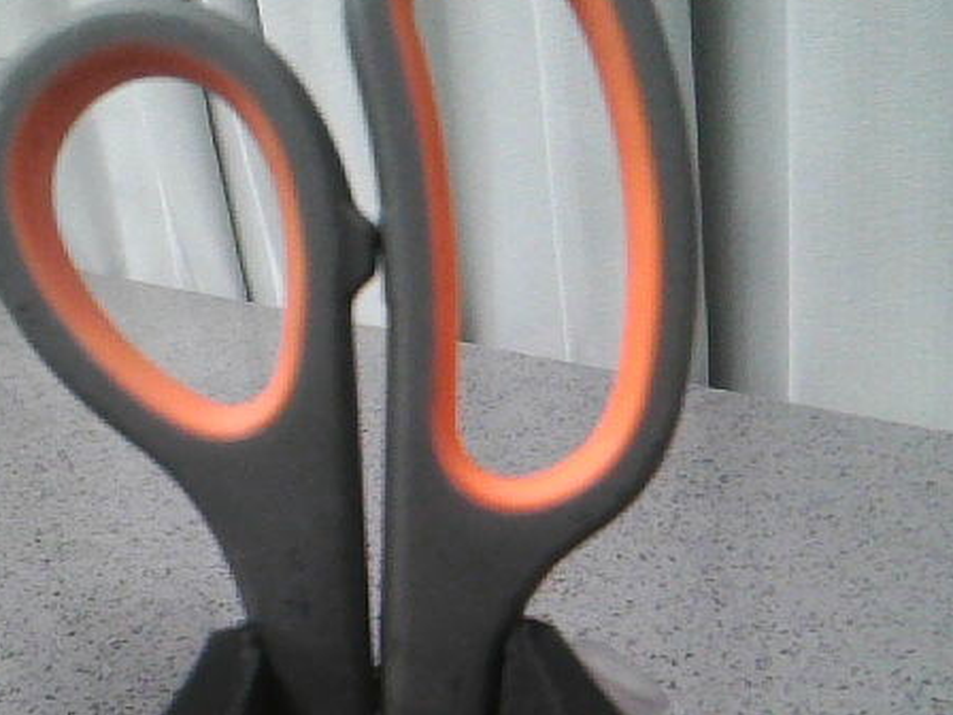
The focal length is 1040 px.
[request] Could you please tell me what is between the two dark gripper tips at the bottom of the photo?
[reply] The scissors
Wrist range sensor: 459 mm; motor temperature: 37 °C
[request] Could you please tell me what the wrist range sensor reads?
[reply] 459 mm
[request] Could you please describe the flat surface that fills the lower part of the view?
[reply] A speckled grey surface
[request] What distance is the scissors at pixel (341, 533) from the camera at, in centimeters? Answer in JSON.
[reply] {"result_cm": 9.9}
[request] What vertical correction in the tool frame aligns the tool tip with the scissors at pixel (341, 533), in centimeters? Answer in JSON. Count down as positive.
[reply] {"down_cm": -2.6}
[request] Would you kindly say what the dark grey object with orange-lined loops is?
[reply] A pair of scissors
